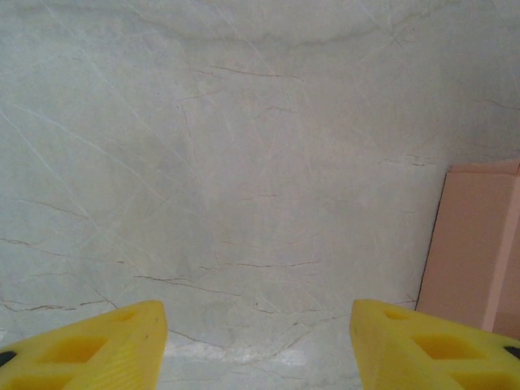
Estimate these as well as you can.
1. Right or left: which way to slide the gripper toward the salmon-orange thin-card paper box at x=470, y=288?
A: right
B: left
A
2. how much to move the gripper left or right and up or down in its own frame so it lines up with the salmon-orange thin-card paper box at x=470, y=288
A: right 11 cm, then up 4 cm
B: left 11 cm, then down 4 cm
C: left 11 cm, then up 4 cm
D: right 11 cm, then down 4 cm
D
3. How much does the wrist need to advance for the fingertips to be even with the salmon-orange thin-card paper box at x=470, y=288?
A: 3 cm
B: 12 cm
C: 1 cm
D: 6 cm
D
